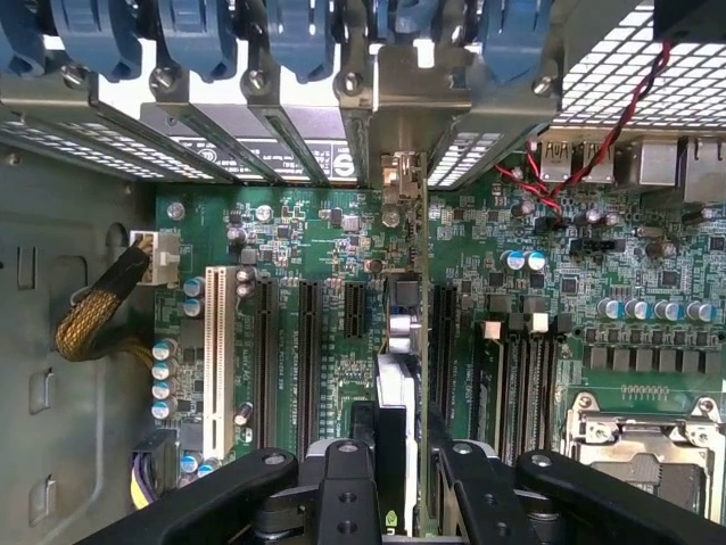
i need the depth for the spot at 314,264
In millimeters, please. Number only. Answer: 206
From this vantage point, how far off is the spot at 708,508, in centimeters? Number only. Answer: 20.5
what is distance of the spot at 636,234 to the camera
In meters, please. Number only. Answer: 0.203
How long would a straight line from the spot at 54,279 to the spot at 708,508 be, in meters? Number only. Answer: 0.293
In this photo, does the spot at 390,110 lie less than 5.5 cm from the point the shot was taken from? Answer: Nope
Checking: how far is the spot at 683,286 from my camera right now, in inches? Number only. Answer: 8.0
